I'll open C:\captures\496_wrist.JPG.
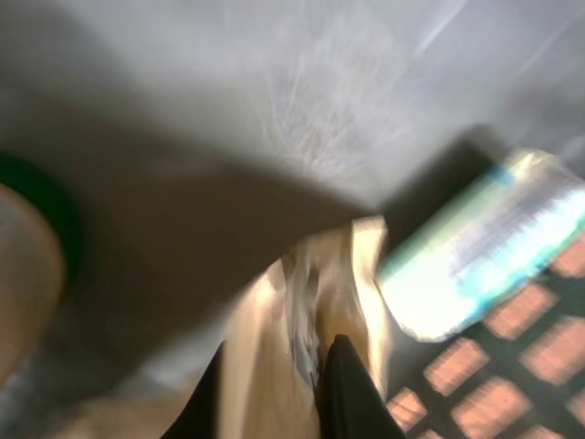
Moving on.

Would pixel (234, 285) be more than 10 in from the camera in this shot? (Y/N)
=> N
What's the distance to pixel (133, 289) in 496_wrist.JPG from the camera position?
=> about 6.7 in
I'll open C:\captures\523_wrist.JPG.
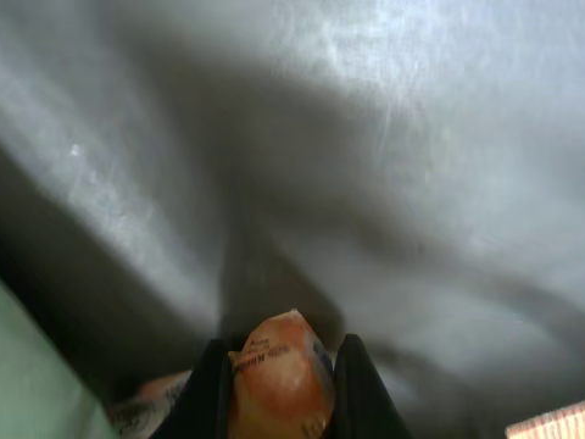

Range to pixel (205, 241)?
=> about 3.3 in
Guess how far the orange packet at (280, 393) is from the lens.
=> about 2.8 in
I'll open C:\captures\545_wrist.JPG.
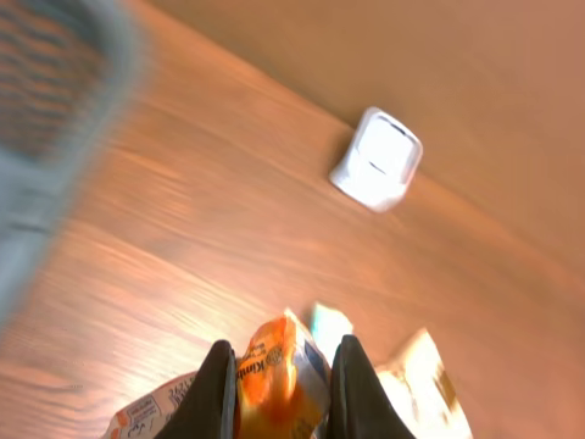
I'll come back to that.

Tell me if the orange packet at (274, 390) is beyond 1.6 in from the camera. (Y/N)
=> Y
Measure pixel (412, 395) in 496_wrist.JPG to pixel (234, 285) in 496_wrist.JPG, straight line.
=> about 3.9 in
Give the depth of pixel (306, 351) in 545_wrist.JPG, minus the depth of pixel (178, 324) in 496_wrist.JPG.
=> -4.0 in
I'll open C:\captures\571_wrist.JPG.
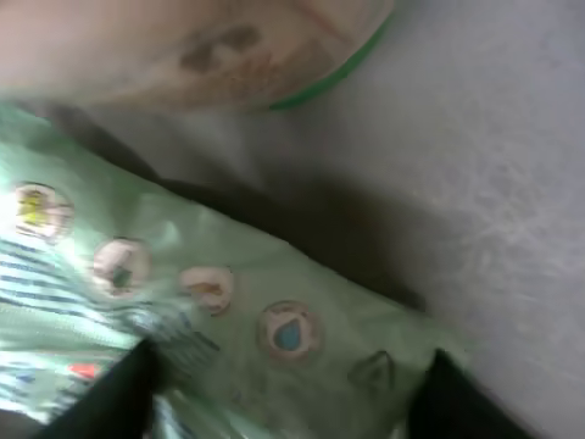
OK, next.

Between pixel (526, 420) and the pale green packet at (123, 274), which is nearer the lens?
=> the pale green packet at (123, 274)
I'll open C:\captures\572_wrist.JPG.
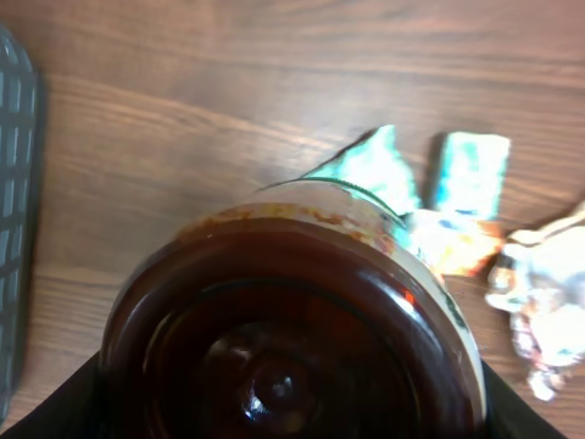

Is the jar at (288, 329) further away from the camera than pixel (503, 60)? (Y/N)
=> N
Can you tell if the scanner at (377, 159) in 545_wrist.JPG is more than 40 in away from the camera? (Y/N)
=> N
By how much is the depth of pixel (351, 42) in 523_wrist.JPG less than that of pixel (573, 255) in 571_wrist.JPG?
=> 0.9 in
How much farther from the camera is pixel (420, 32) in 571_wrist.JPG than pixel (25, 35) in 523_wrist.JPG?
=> 1.0 in
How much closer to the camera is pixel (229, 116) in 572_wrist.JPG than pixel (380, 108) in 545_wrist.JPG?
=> 14.0 in
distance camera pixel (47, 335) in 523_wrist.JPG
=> about 3.6 in
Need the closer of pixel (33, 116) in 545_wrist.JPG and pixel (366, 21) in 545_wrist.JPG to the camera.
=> pixel (33, 116) in 545_wrist.JPG
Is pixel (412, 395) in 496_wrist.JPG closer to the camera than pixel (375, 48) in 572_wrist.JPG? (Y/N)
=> Y
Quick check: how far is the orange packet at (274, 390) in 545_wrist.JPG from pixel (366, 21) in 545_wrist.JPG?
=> about 23.8 in
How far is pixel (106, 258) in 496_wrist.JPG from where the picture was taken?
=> about 6.4 in
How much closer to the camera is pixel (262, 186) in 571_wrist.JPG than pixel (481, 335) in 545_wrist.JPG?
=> 24.0 in
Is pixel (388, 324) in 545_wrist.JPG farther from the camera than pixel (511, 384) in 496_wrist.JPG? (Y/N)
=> Y
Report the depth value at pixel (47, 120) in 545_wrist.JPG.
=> about 13.9 in
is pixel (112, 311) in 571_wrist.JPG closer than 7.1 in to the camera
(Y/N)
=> Y
